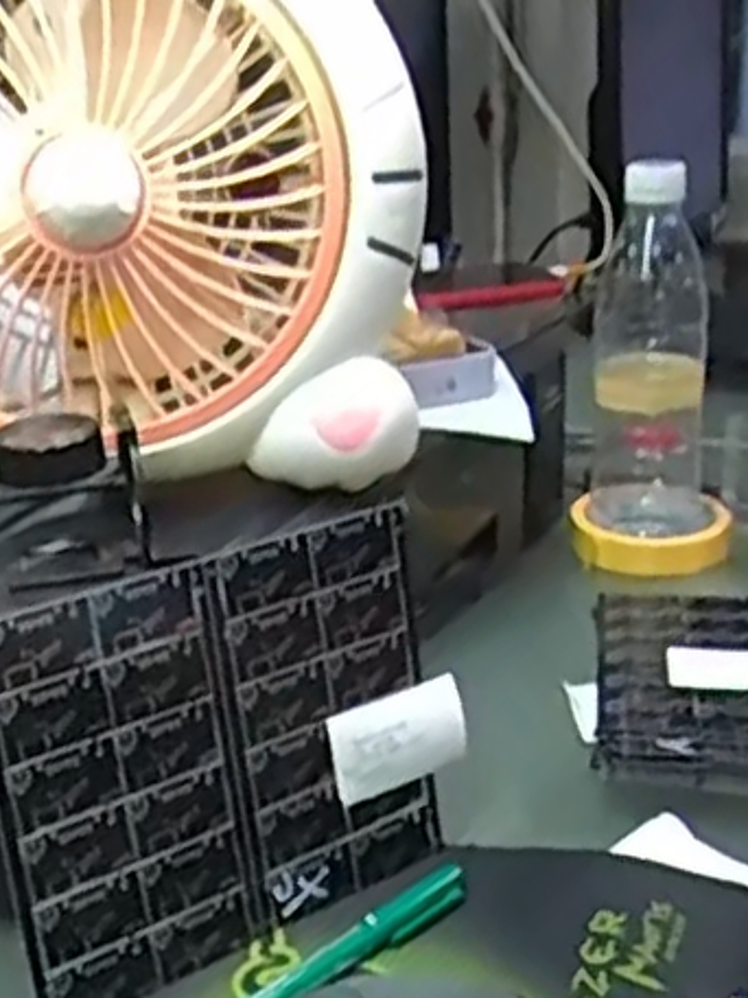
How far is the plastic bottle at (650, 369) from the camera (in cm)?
80.9
